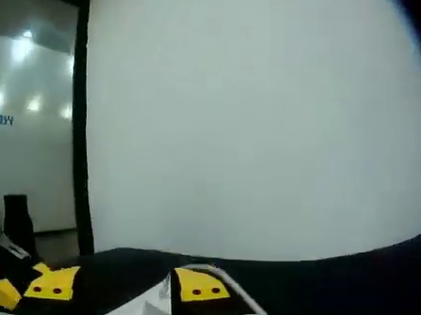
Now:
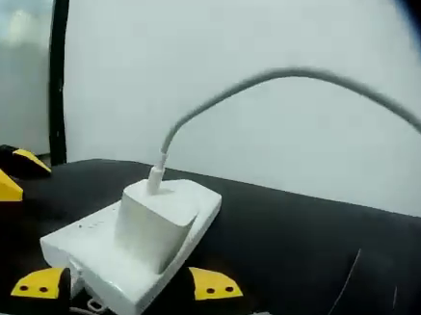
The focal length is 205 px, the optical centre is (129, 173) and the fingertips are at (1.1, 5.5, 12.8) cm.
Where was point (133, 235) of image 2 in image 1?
out of view
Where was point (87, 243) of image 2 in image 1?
out of view
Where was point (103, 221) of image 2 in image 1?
[134, 310]
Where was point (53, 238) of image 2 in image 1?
out of view
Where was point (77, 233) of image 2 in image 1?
out of view
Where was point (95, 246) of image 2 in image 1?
out of view
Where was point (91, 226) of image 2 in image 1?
[124, 314]
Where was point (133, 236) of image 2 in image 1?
out of view
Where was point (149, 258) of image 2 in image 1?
out of view
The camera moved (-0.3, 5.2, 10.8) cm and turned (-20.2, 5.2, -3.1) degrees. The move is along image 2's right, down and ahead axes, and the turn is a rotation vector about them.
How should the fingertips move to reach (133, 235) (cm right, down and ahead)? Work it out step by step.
In image 1: out of view, so can't triangulate
Estimated depth: about 13.3 cm
Right of the camera = (x - centre x) * depth / focal length = (133 - 129) * 13.3 / 205 = 0.3 cm
Down from the camera = (y - centre y) * depth / focal length = (235 - 173) * 13.3 / 205 = 4.0 cm
From the fingertips = (right, down, depth) - fingertips = (0.3, 4.0, 13.3) - (1.1, 5.5, 12.8) = (-0.8, -1.5, 0.5) cm
Between the fingers? maybe
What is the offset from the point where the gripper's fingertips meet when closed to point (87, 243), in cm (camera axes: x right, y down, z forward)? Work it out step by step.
In image 1: out of view, so can't triangulate
Estimated depth: about 14.8 cm
Right of the camera: about -3.3 cm
Down from the camera: about 5.3 cm
From the fingertips = (right, down, depth) - fingertips = (-3.3, 5.3, 14.8) - (1.1, 5.5, 12.8) = (-4.4, -0.2, 2.0) cm
Between the fingers? no
